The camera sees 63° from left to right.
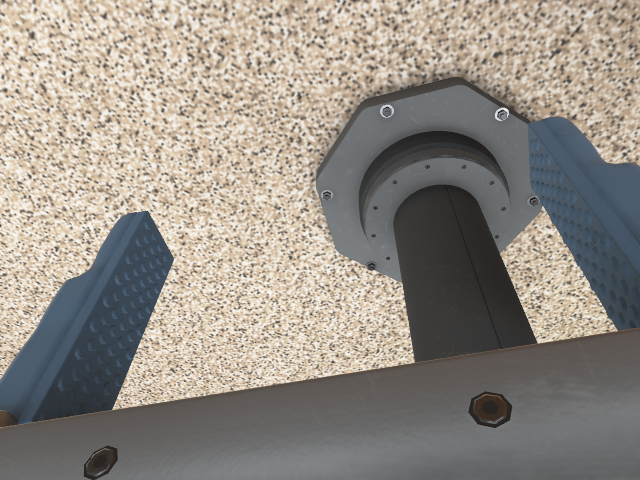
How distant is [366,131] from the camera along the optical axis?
100.3 cm

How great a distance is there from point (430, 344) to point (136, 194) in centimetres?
75.7

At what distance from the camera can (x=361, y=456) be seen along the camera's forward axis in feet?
0.196

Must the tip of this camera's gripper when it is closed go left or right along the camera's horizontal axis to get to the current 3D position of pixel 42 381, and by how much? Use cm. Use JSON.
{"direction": "left", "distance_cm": 6.1}

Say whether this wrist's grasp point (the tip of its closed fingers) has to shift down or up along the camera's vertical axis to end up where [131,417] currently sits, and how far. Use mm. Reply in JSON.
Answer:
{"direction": "down", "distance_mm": 38}

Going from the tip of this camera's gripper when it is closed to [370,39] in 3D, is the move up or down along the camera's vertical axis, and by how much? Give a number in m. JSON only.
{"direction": "up", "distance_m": 0.352}

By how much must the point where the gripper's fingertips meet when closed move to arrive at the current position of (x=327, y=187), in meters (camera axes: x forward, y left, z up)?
(0.924, -0.012, 0.096)

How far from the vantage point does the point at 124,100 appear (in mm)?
1026

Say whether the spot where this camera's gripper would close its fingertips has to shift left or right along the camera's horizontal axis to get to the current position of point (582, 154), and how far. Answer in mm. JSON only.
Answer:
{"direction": "right", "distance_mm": 56}

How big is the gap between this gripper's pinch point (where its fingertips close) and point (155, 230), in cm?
5.6

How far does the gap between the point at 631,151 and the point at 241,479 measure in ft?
3.976

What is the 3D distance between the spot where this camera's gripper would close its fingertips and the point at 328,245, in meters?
1.069

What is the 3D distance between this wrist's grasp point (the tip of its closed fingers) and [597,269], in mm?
73

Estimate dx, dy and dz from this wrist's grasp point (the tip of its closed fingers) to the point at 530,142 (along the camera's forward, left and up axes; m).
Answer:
(-0.017, -0.051, 0.013)

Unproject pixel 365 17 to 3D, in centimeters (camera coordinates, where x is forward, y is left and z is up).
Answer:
(92.5, -8.1, 39.5)

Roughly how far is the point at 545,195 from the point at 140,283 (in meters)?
0.112

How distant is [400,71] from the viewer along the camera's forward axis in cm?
98.0

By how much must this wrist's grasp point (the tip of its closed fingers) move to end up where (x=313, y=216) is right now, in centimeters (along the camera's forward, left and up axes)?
(102.2, 1.9, 4.0)

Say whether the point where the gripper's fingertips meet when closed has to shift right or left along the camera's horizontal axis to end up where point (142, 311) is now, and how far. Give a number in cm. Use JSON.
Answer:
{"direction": "left", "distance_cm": 5.3}

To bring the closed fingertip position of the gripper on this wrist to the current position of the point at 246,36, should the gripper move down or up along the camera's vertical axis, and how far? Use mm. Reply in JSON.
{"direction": "up", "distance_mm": 358}
